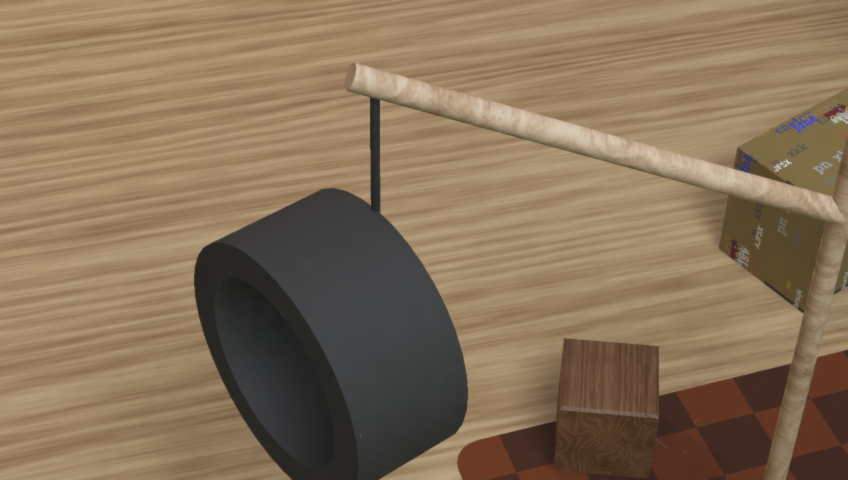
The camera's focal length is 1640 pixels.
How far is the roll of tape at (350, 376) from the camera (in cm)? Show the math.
Real size ≈ 10.0 cm
Edge pixels: (270, 215), (396, 468)
Apparent size = √((396 - 270)² + (468 - 215)²) = 283 px
Distance = focal length · real size / apparent size = 1640 · 10.0 / 283 = 58.0 cm
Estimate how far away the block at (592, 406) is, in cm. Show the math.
Real size ≈ 4.9 cm
Edge pixels: (557, 404), (658, 412)
Apparent size = √((658 - 557)² + (412 - 404)²) = 101 px
Distance = focal length · real size / apparent size = 1640 · 4.9 / 101 = 79.6 cm
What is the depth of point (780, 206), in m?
0.595
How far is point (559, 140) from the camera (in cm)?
56.0
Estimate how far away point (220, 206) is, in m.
0.981
